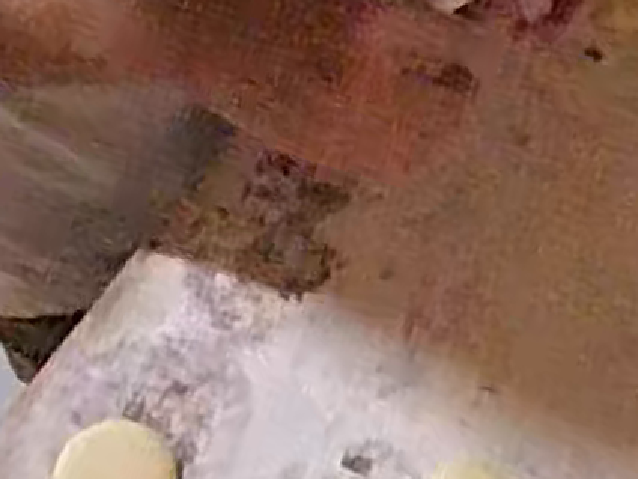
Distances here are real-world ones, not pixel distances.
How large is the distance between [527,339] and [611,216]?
0.262 feet

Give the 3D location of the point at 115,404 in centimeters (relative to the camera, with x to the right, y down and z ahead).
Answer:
(-9.0, 7.2, 52.7)

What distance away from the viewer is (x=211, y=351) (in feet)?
1.773

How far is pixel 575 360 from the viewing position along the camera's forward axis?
0.531 m

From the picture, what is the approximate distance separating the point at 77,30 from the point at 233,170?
0.366ft

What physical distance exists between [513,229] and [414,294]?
2.32 inches

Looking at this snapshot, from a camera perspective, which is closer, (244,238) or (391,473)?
(391,473)

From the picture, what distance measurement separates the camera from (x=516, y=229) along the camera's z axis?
555mm

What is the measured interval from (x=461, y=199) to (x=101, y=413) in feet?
0.636

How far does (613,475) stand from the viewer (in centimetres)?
50.5

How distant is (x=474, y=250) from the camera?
0.551 meters

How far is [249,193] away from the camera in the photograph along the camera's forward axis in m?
0.570

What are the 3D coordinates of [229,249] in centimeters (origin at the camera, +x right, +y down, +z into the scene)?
(-4.3, 0.4, 56.1)

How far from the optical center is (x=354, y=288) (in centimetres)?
54.8

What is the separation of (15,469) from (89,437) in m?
0.033

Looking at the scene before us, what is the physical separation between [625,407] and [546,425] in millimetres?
37

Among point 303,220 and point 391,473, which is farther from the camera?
point 303,220

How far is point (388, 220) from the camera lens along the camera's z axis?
1.831 ft

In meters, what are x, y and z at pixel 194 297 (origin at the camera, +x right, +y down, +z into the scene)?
(-0.058, 0.027, 0.553)

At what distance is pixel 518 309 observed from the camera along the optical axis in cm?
54.0
